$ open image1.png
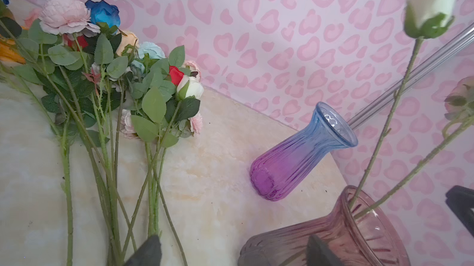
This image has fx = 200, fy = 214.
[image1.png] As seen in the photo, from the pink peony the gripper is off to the right.
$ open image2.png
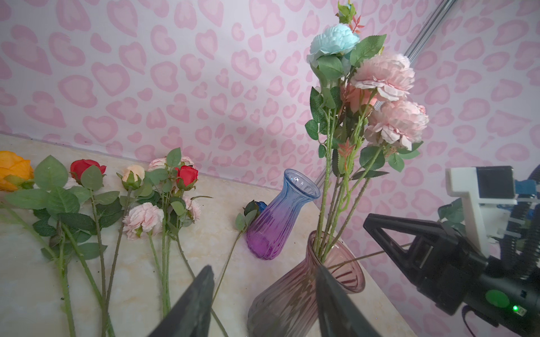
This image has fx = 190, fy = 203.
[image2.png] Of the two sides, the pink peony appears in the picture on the right.
